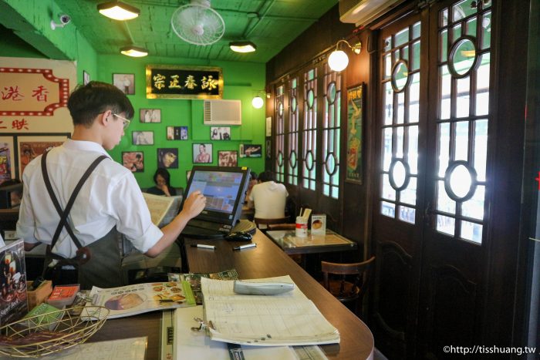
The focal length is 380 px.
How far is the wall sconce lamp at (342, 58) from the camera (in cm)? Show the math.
Endpoints: (359, 41), (332, 71)
Actual span ≈ 34.3 cm
Span in the image = √((359 - 332)² + (71 - 41)²) = 40 px
Depth = focal length × actual span / span in the image = 380 × 34.3 / 40 = 325.8 cm
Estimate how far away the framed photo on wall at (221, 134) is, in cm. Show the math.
Endpoints: (209, 133), (231, 133)
Actual span ≈ 36.0 cm
Span in the image = 231 - 209 = 22 px
Depth = focal length × actual span / span in the image = 380 × 36.0 / 22 = 621.8 cm
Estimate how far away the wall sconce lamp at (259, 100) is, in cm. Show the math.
Endpoints: (258, 90), (258, 109)
Actual span ≈ 30.3 cm
Span in the image = 109 - 90 = 19 px
Depth = focal length × actual span / span in the image = 380 × 30.3 / 19 = 606.0 cm
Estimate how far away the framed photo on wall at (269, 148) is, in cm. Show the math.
Endpoints: (269, 139), (268, 158)
Actual span ≈ 31.8 cm
Span in the image = √((269 - 268)² + (158 - 139)²) = 19 px
Depth = focal length × actual span / span in the image = 380 × 31.8 / 19 = 636.0 cm
